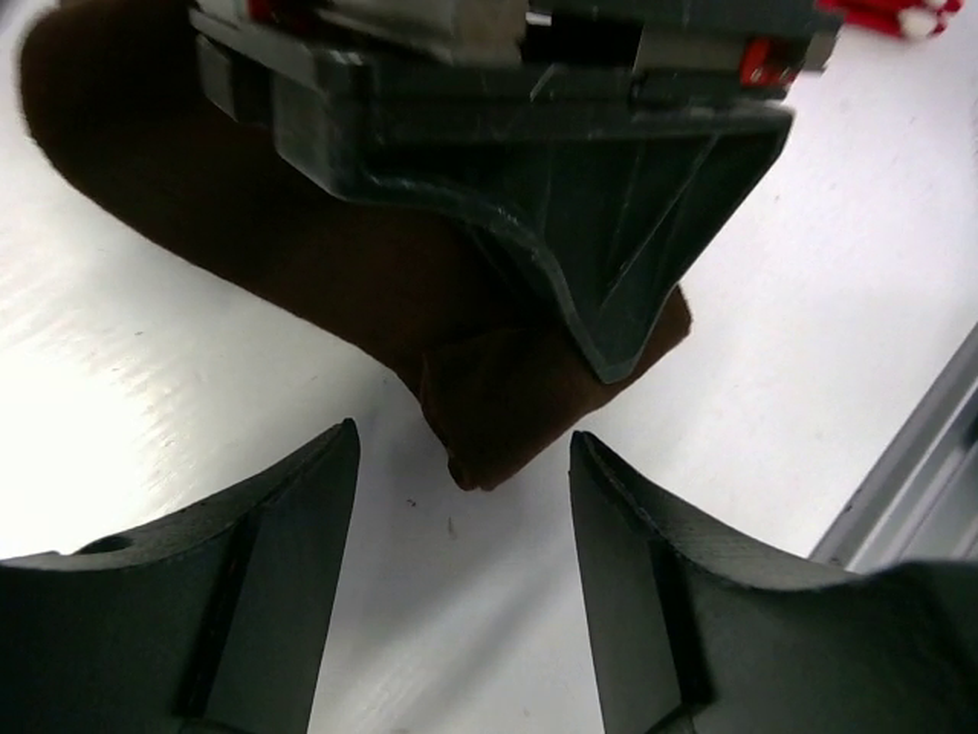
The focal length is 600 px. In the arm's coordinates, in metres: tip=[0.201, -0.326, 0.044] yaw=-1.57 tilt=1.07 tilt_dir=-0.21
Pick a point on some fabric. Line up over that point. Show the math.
Fabric: at (116, 110)
Where the gripper would land: (453, 442)
Offset right in the picture ≈ -0.088 m
Offset up in the picture ≈ 0.084 m
Picture right, in the arm's axes = (cos(yaw), sin(yaw)) = (cos(-1.57), sin(-1.57)) = (0.001, -1.000)
Picture up, in the arm's axes = (-sin(yaw), cos(yaw)) = (1.000, 0.001)
Move = offset right × picture right + offset up × picture up = -0.088 × (0.001, -1.000) + 0.084 × (1.000, 0.001) = (0.084, 0.088) m
Target = tip + move = (0.201, -0.326) + (0.084, 0.088) = (0.285, -0.238) m
Length of the move = √(0.084² + 0.088²) = 0.122 m
Lined up before the move (within 0.02 m)? 0.122 ≥ 0.02, so no
